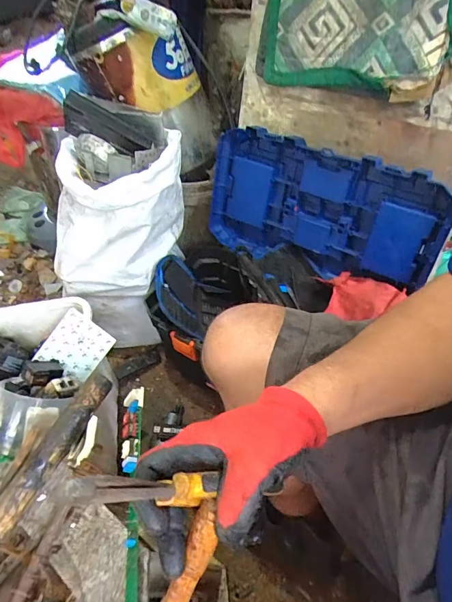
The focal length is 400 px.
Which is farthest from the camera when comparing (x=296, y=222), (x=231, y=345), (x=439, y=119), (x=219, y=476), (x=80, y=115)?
(x=296, y=222)

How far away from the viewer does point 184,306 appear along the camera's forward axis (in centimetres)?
80.1

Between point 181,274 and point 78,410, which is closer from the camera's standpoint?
point 78,410

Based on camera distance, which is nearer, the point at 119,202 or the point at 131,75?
the point at 119,202

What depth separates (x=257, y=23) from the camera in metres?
0.75

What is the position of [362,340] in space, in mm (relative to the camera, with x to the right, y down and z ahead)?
(123, 36, 358)

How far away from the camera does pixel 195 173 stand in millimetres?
929

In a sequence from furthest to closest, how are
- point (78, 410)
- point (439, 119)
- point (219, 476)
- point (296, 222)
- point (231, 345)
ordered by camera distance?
point (296, 222), point (439, 119), point (78, 410), point (231, 345), point (219, 476)

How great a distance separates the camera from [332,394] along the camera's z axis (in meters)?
0.33

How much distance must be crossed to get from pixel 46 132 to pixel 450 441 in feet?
3.54

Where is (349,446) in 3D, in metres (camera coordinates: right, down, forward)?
(0.124, 0.146, 0.399)

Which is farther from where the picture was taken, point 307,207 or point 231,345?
point 307,207

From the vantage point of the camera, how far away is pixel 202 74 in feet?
2.90

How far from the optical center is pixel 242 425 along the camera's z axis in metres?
0.31

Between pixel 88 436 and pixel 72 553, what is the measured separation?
17.5cm

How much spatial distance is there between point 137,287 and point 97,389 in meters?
0.36

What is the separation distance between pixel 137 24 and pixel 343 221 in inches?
20.68

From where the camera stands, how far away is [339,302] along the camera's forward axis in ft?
2.37

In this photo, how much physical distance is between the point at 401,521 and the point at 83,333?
1.761 feet

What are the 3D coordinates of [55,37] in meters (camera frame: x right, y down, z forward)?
(-0.426, -0.660, 0.994)

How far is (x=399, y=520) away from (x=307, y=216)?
23.82 inches

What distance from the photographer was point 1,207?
4.589 ft

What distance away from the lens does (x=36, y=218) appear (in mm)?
1184
